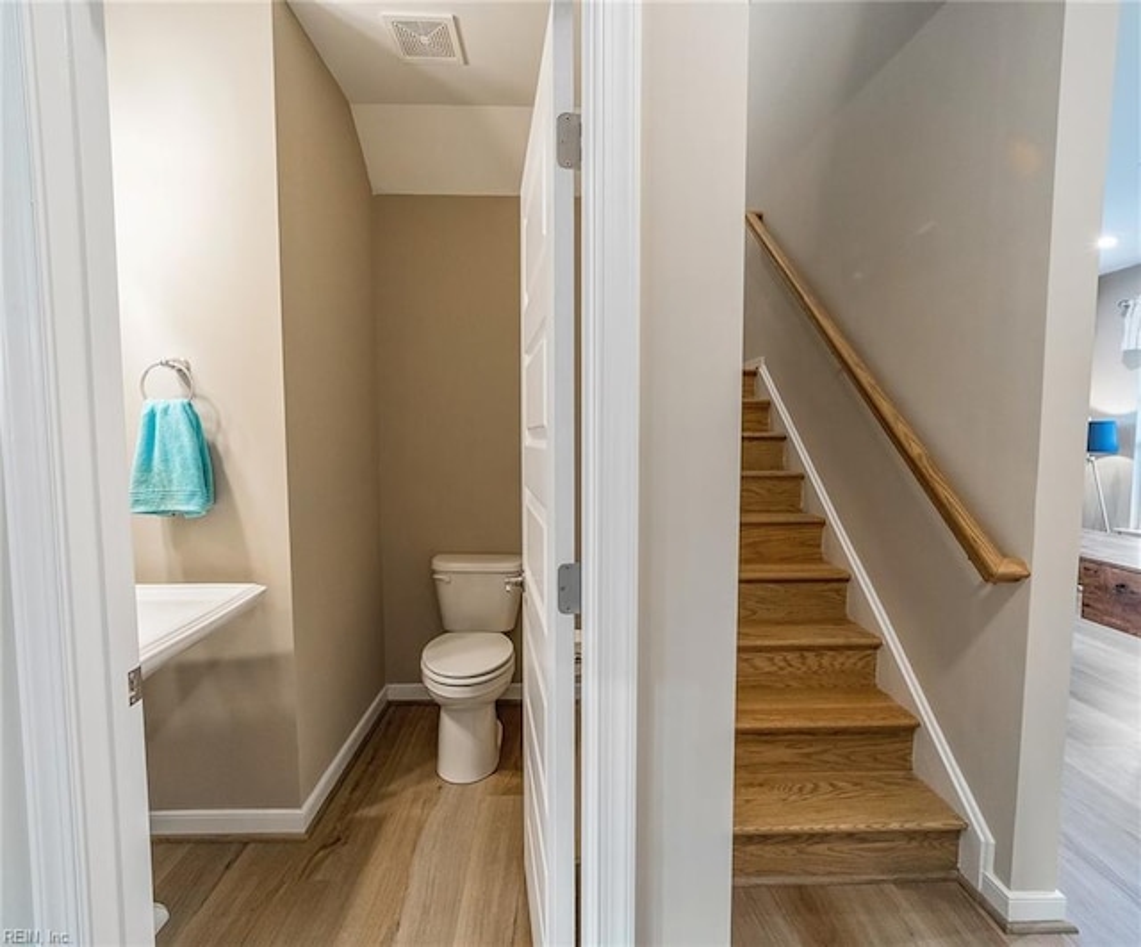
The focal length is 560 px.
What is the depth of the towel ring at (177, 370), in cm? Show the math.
Edges: (139, 381), (192, 382)
Physical size ≈ 16.3 cm
Size in pixels = sqrt((192 - 139)^2 + (382 - 381)^2) = 53 px
Distance from the camera = focal length * physical size / size in pixels = 560 * 16.3 / 53 = 172.2 cm
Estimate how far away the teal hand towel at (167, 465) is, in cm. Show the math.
Edges: (172, 398), (172, 516)
Physical size ≈ 34.6 cm
Size in pixels = 516 - 398 = 118 px
Distance from the camera = focal length * physical size / size in pixels = 560 * 34.6 / 118 = 164.2 cm
